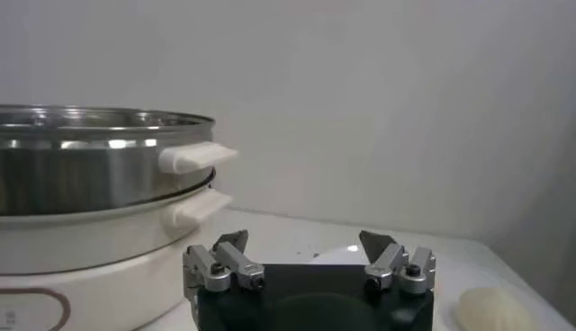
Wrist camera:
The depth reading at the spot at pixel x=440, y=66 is 55.4 cm.
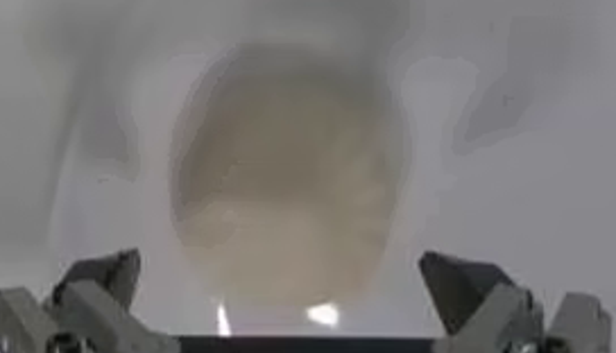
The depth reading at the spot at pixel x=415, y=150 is 28.9 cm.
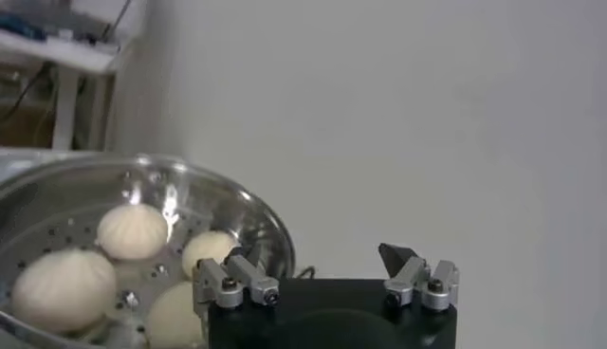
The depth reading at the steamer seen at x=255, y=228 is 40.6 cm.
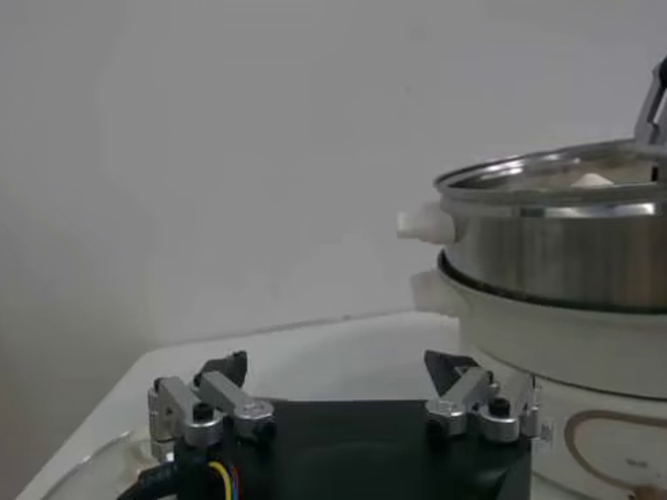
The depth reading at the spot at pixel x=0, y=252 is 66.2 cm.
